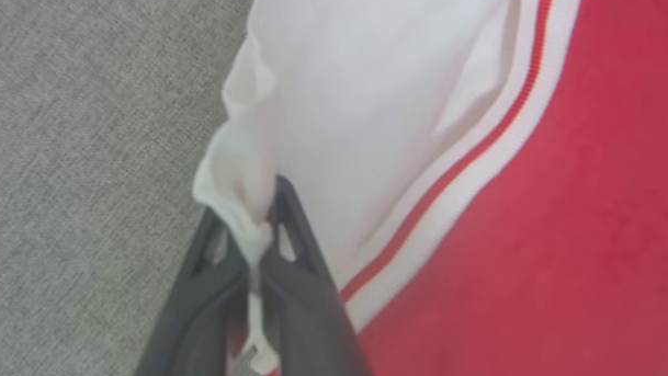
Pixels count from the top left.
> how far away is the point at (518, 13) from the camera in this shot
about 15.6 centimeters
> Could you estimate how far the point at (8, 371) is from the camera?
about 16.4 centimeters
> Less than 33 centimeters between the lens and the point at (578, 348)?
yes
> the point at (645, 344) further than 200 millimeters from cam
no
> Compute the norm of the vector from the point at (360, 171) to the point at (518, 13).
about 6.4 centimeters
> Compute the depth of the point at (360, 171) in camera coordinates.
about 15.3 centimeters
